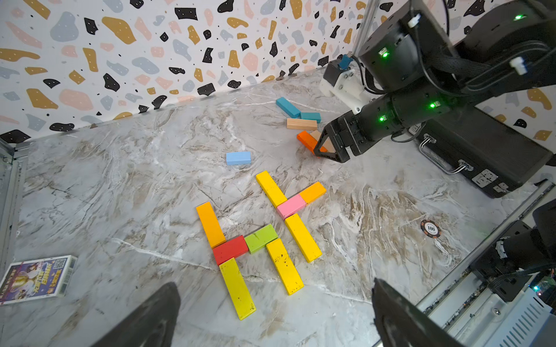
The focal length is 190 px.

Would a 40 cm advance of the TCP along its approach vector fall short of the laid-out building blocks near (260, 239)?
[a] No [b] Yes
a
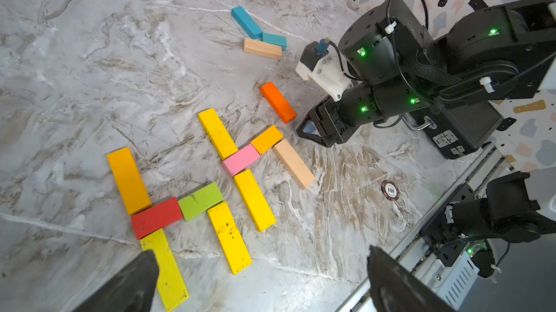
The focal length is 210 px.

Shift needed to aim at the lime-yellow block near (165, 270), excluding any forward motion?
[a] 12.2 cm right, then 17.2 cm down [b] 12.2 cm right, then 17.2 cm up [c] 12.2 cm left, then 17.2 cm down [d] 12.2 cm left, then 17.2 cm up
c
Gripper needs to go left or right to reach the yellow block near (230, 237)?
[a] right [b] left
b
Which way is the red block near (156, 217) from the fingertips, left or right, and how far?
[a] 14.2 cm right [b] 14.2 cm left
b
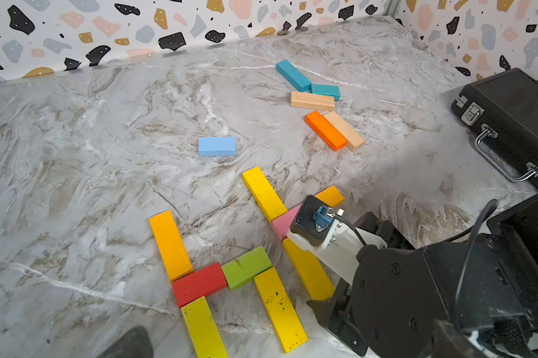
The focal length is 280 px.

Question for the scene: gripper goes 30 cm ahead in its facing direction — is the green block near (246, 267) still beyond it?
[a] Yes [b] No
b
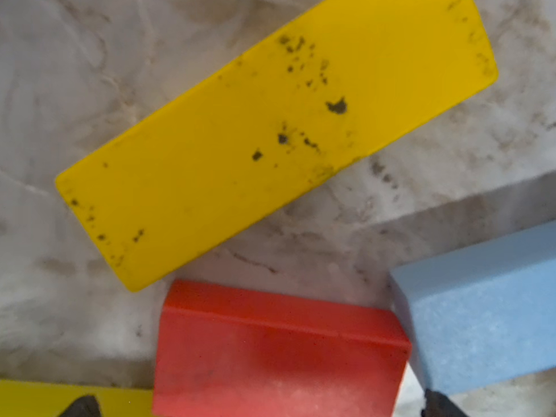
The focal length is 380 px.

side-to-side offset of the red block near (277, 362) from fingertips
0.4 cm right
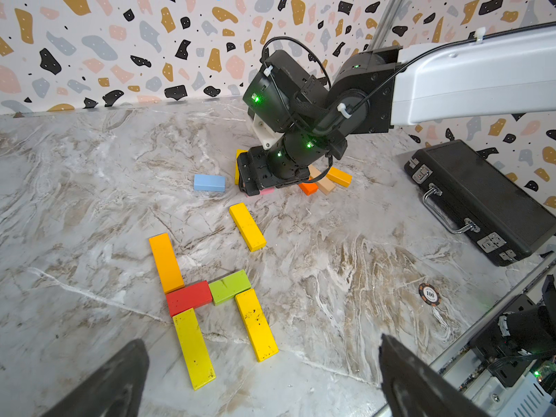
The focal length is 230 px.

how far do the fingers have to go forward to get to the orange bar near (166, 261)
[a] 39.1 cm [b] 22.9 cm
b
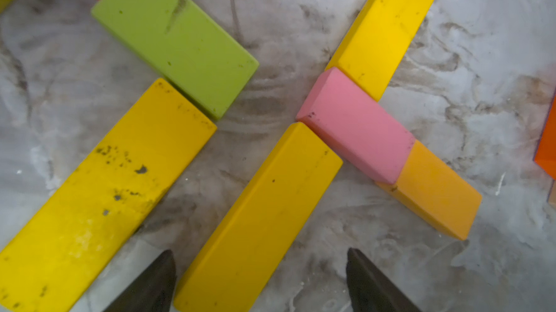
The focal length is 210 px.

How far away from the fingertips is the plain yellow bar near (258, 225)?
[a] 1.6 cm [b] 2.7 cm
a
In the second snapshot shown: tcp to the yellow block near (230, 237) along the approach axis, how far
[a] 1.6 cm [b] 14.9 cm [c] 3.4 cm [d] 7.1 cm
b
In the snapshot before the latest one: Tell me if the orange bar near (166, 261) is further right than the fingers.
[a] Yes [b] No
b
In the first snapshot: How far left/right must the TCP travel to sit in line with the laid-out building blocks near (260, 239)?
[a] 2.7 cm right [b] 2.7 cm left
b
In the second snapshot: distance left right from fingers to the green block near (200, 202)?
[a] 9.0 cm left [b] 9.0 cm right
a
